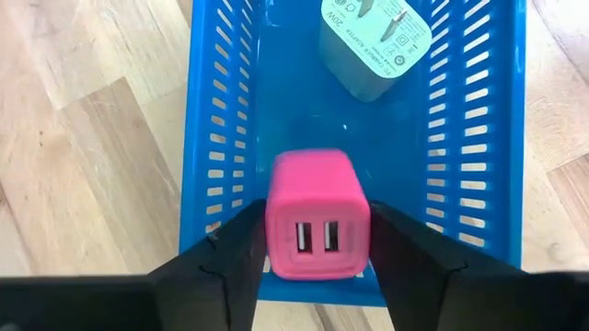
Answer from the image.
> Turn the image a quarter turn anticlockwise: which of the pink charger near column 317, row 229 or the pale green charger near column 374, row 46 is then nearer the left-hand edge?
The pale green charger.
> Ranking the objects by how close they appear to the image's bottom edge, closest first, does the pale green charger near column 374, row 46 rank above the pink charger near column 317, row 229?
No.
